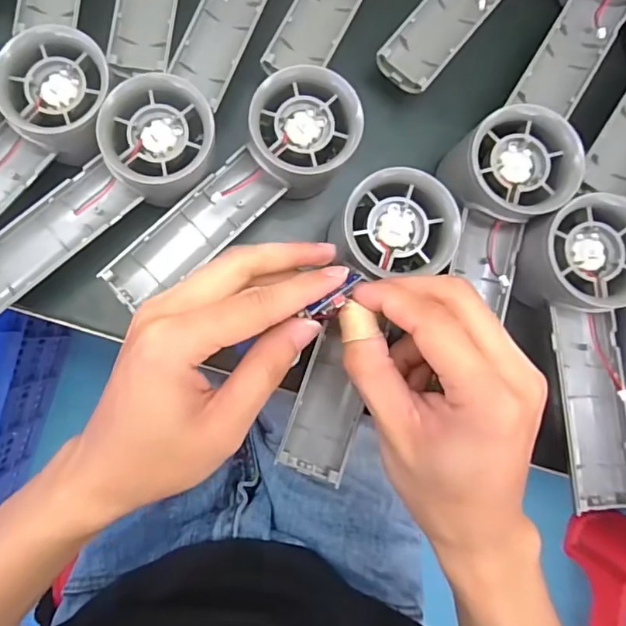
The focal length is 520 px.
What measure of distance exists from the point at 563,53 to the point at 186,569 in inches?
16.46

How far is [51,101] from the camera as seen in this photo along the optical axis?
243 millimetres

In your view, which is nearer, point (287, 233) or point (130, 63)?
point (130, 63)

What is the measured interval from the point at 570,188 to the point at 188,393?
0.214 m

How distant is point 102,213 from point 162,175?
46 millimetres

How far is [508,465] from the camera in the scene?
230 mm

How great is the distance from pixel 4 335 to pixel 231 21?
1.816 feet

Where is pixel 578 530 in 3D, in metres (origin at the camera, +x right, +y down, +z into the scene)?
(0.481, 0.392, 1.069)

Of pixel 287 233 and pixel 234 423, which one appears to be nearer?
pixel 234 423

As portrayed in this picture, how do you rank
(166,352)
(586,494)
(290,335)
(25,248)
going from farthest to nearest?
(586,494) > (25,248) > (290,335) > (166,352)

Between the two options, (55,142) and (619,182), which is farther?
(619,182)

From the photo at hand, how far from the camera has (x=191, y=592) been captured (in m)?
0.371

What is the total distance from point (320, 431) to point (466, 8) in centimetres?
25.9

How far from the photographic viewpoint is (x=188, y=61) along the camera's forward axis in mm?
273

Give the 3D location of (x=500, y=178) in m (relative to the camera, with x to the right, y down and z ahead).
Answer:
(0.097, -0.072, 0.276)

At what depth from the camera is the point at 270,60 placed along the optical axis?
10.87 inches

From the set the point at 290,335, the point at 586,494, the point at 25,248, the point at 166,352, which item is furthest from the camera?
the point at 586,494

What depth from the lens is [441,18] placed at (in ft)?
0.978

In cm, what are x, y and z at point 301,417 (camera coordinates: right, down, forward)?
(-0.7, 5.3, 27.4)

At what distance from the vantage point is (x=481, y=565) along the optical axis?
0.822ft

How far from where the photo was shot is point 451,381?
0.713 ft

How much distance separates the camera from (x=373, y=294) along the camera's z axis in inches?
9.19

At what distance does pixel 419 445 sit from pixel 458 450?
0.019m
